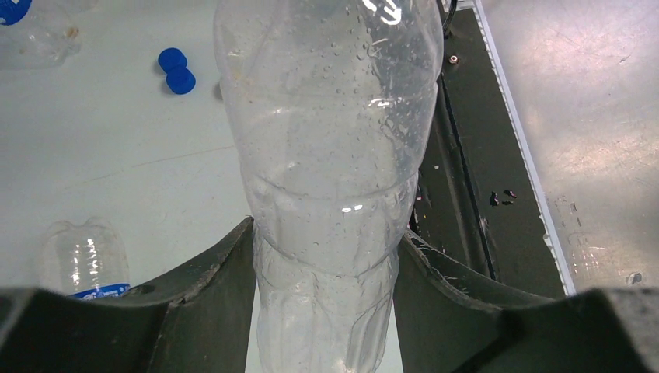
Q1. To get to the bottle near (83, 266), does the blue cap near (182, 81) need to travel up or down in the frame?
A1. down

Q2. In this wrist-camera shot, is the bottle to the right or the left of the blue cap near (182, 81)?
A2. left

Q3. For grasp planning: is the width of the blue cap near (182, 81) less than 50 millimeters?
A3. yes

